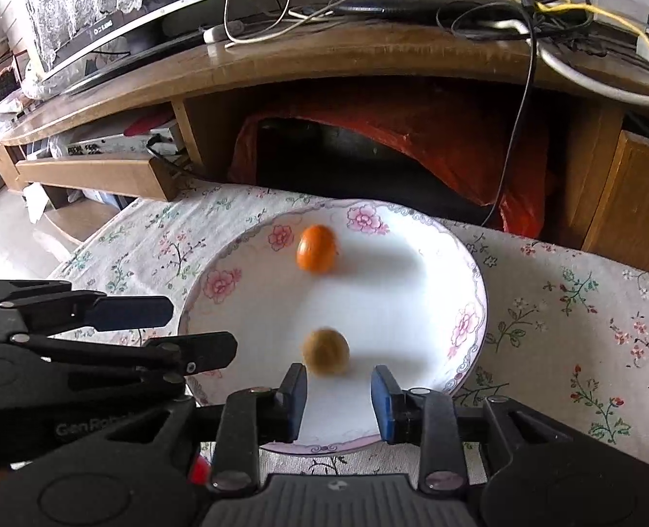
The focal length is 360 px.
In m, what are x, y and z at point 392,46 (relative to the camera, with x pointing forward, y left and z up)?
(0.222, -0.047, 0.156)

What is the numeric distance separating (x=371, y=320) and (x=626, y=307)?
0.593ft

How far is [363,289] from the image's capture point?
237mm

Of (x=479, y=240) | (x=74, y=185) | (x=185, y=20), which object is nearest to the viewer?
(x=479, y=240)

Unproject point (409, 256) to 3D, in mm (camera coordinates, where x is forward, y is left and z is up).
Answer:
(240, -57, 5)

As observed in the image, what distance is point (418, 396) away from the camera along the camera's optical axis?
9.6 cm

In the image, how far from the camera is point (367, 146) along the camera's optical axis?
0.374 metres

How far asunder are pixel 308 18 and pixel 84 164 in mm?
364

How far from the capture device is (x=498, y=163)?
0.343 m

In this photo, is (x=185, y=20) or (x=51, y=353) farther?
(x=185, y=20)

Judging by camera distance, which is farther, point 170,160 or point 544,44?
point 170,160

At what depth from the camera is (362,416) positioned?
0.561ft

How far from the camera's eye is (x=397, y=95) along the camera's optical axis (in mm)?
346

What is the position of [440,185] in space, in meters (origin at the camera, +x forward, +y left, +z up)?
(0.346, -0.116, 0.080)

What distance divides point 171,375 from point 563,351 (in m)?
0.206

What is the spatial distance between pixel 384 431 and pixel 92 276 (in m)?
0.330

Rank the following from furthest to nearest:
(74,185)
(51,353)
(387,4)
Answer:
(74,185) > (387,4) > (51,353)

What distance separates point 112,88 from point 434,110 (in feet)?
1.343

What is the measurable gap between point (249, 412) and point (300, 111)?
0.354 metres

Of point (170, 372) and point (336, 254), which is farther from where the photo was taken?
point (336, 254)

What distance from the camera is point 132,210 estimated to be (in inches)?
15.19

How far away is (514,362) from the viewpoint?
0.182m

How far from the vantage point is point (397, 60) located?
0.226 meters
